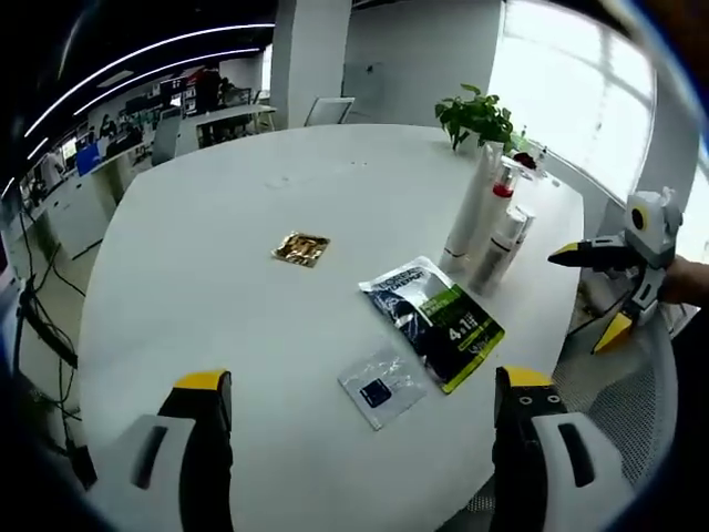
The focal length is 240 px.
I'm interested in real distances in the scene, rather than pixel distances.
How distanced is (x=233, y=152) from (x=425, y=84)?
2.60m

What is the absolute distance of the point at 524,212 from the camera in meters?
0.23

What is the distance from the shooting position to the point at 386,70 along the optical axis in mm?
2324

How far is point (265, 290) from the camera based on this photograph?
0.27 meters

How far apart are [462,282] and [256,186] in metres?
0.45

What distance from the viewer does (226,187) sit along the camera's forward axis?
45.7cm

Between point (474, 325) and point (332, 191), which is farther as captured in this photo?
point (332, 191)

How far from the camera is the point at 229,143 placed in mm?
759

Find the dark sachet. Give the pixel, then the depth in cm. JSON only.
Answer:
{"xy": [434, 319], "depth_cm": 25.4}

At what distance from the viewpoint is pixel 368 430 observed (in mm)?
167

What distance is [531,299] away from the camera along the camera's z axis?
295mm

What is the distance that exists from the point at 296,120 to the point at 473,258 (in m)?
2.83

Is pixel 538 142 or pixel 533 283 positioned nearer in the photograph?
pixel 533 283

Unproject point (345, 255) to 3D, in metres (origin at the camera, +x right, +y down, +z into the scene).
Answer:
(-0.021, -0.014, 0.326)

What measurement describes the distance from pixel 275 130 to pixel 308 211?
9.423 ft

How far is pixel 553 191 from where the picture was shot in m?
0.86

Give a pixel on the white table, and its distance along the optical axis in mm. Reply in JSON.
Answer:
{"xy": [222, 255], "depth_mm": 302}

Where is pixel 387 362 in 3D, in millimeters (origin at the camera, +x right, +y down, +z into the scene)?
(27, 97, 217)
